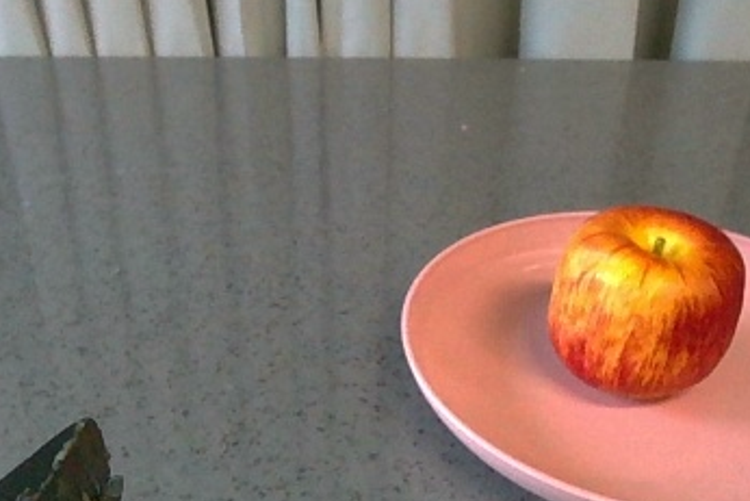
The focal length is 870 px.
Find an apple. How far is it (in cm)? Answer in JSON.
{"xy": [647, 300], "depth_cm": 29.8}
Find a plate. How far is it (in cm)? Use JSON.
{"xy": [729, 458], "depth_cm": 30.7}
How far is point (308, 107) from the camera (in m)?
0.625
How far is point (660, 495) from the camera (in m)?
0.291
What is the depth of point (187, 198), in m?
0.498
